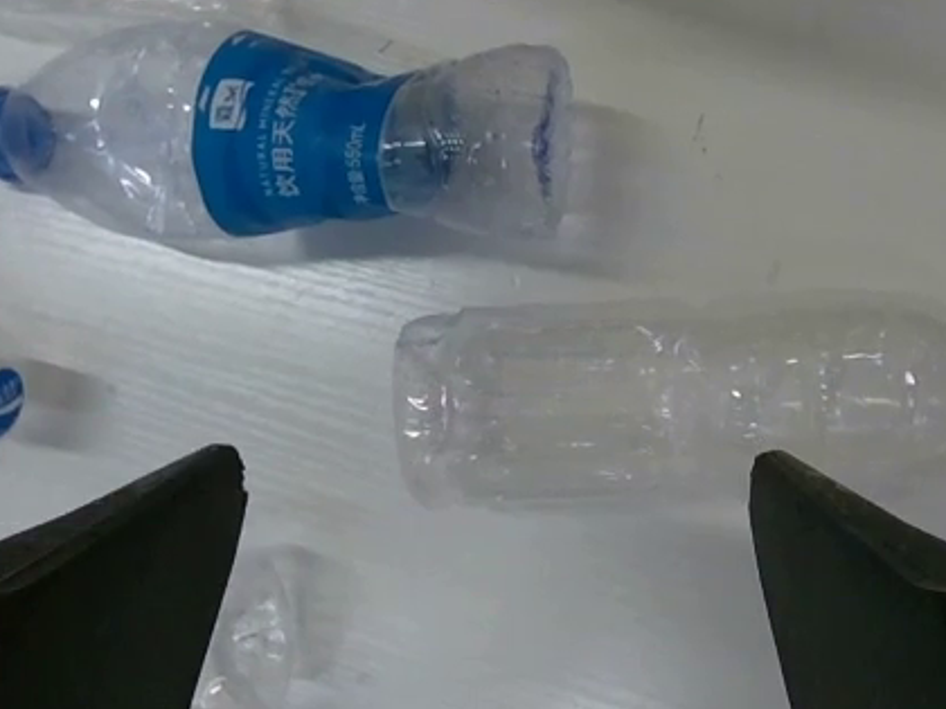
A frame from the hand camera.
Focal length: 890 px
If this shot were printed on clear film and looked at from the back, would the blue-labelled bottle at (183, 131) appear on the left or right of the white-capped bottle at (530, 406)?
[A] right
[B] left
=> A
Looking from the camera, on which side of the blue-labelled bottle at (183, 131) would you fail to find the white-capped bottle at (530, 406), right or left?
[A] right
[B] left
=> B
